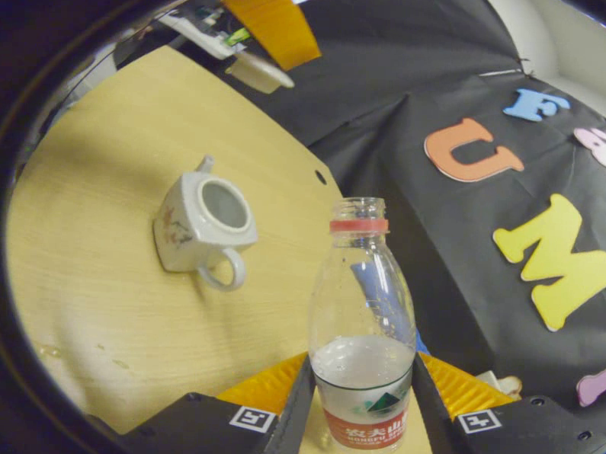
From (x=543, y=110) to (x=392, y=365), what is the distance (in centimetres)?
107.8

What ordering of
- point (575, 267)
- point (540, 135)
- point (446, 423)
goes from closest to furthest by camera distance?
point (446, 423), point (575, 267), point (540, 135)

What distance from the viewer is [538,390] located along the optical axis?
26.9 cm

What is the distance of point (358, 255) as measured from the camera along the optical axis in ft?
0.373

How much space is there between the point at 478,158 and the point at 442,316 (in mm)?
565

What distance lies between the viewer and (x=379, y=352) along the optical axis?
3.89 inches

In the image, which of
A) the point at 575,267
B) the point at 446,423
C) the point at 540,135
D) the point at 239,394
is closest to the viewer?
the point at 446,423

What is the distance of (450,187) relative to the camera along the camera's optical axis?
25.70 inches

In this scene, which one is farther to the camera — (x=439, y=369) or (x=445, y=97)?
(x=445, y=97)

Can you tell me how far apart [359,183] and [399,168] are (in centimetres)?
14.6

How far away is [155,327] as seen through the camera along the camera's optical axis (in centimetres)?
12.7

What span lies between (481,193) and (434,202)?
14.9 centimetres

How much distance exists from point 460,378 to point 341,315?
0.070 m

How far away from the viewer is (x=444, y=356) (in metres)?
0.500

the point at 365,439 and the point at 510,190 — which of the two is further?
the point at 510,190

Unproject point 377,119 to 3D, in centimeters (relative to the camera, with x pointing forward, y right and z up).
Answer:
(78.9, 23.4, 44.2)

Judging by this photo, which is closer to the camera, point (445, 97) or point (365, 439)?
point (365, 439)

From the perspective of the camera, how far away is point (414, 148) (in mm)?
717

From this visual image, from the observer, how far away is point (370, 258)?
0.112 m

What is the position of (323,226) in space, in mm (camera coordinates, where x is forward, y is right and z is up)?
(477, 39, 2)

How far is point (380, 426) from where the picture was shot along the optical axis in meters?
0.091

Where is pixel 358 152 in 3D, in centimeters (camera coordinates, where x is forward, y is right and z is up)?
(81.8, 17.7, 29.5)

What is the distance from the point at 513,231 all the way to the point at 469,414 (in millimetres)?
681
